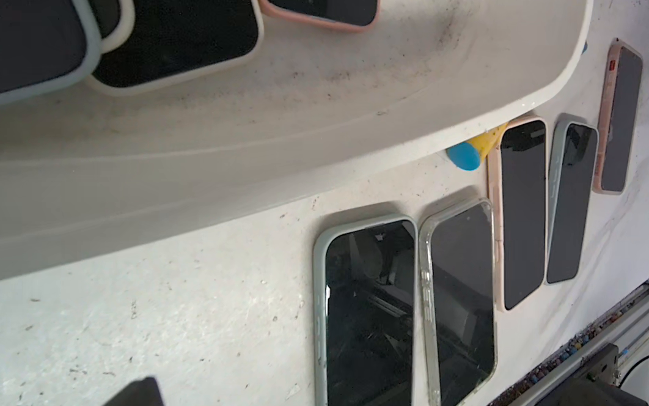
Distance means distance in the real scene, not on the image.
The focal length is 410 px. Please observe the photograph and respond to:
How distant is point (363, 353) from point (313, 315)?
0.141 feet

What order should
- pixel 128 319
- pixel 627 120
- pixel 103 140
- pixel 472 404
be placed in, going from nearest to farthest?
pixel 103 140 < pixel 128 319 < pixel 472 404 < pixel 627 120

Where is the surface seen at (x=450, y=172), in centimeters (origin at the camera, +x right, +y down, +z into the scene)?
(9.4, -2.2, 29.8)

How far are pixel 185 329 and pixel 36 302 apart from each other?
2.36 inches

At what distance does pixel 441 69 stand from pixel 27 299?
234 mm

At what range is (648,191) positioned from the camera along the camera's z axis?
545mm

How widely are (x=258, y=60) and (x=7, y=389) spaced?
0.525 ft

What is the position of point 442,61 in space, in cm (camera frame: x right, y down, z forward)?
(7.8, -8.7, 25.9)

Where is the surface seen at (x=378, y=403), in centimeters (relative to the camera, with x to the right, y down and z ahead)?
(3.7, 12.2, 27.7)

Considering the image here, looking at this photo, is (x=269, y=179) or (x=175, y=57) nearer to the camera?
(x=269, y=179)

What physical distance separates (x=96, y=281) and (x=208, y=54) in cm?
10.0

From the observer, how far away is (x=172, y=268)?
199 mm

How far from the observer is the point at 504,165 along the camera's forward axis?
0.32m

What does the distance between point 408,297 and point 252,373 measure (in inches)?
4.26

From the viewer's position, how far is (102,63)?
0.517 feet

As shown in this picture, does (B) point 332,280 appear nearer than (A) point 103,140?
No

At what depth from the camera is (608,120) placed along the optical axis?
42.2 centimetres

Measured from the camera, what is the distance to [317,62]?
8.66 inches

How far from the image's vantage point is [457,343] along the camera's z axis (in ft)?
1.04

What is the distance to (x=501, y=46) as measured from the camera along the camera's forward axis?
24.9cm

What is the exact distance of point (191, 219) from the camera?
117 millimetres

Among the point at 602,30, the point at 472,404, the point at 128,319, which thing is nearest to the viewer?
the point at 128,319

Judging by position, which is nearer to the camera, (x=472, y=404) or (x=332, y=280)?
(x=332, y=280)
